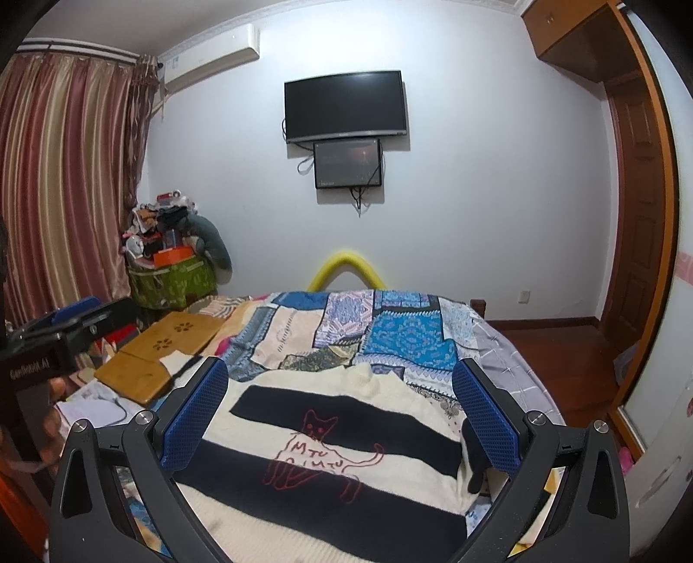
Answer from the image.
Along the camera's viewing axis, the point at x=344, y=371 is 20.4 inches out.
Comparing the point at x=199, y=283 with the point at x=260, y=419, the nearer to the camera is the point at x=260, y=419.
Measured from the camera, the farther of the point at x=227, y=205 and the point at x=121, y=339 is the point at x=227, y=205.
